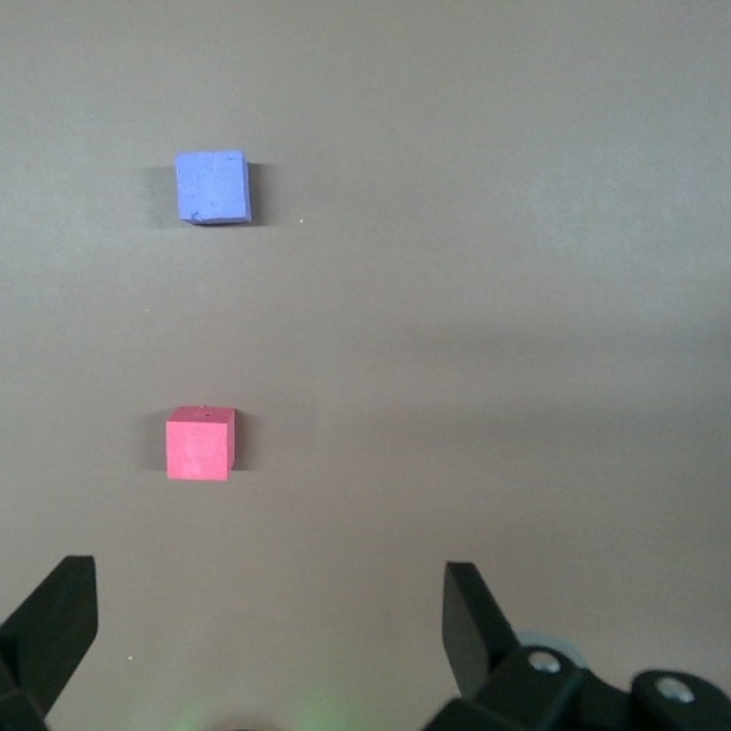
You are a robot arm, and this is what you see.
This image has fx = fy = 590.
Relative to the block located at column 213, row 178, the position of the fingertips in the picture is lower.
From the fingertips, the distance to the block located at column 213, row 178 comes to 0.442 m.
